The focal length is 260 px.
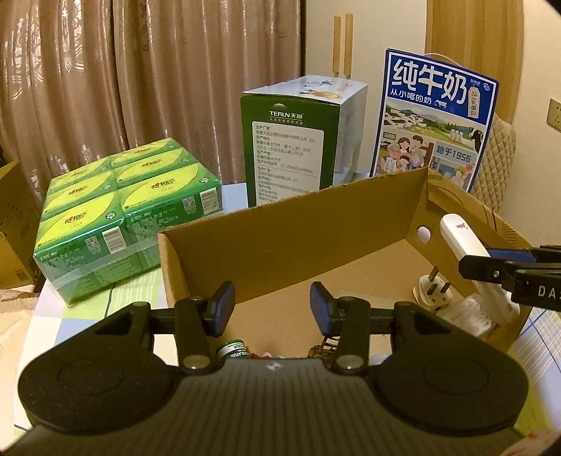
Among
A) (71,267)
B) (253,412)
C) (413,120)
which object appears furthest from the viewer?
(413,120)

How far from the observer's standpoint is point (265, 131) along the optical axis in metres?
0.31

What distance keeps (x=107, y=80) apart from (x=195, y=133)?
54.1 centimetres

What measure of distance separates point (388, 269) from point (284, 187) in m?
0.18

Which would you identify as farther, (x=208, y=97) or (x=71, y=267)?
(x=208, y=97)

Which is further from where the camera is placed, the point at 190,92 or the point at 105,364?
the point at 190,92

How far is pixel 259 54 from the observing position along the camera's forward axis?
1047mm

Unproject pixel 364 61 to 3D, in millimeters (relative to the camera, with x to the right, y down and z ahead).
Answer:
(272, -487, 644)

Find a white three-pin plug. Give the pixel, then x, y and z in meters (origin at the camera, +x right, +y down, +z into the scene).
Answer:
(432, 287), at (0.198, 0.080, 0.277)

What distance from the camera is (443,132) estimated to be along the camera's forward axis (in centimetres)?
39.8

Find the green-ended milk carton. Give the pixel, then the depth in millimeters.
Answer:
(290, 147), 312 millimeters

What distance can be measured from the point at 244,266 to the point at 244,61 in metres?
1.09

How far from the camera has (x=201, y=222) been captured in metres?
0.21

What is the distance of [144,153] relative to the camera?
0.42 metres

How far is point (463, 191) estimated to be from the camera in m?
0.26

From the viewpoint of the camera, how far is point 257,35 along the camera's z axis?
38.50 inches

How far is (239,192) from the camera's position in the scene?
19.08 inches

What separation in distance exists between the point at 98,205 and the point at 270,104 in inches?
10.05

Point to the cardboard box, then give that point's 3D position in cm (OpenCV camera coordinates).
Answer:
(294, 239), at (2.1, 1.6, 26.7)

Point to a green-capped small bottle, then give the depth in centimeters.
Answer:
(232, 350), 22.1 centimeters

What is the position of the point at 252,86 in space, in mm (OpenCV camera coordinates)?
(-100, -641, 1110)
